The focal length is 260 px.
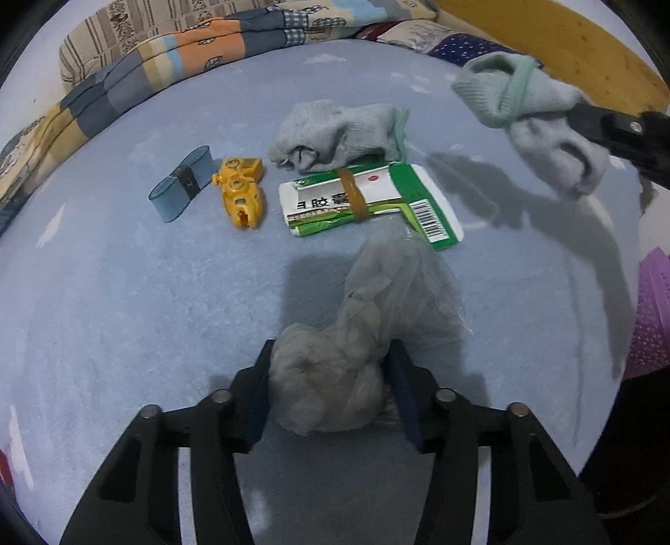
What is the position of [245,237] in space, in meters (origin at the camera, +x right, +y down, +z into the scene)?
(-0.054, -0.025, 0.147)

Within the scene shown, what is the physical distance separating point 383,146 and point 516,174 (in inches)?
5.79

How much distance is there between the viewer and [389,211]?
148 mm

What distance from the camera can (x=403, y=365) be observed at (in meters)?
0.090

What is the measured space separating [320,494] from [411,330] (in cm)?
8.4

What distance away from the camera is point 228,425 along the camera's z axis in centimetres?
6.4

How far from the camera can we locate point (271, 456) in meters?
0.090

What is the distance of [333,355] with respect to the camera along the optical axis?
94 millimetres

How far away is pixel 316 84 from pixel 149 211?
287mm

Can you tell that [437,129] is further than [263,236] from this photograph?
Yes

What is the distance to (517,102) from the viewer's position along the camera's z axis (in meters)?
0.066

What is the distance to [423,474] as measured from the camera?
3.31 inches

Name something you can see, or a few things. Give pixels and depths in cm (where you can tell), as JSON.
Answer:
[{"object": "yellow toy", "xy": [243, 191], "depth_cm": 14.1}, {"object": "blue bed sheet", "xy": [125, 315], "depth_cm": 12.0}, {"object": "crumpled grey plastic bag", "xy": [335, 385], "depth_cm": 9.0}, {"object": "blue band", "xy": [180, 184]}]

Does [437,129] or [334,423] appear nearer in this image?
[334,423]

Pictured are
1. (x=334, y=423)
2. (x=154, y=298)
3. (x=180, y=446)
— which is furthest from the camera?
(x=154, y=298)

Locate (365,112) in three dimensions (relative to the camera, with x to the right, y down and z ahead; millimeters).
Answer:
(21, -115, 150)

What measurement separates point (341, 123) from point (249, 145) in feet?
0.328

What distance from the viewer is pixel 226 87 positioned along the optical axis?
32.0 cm
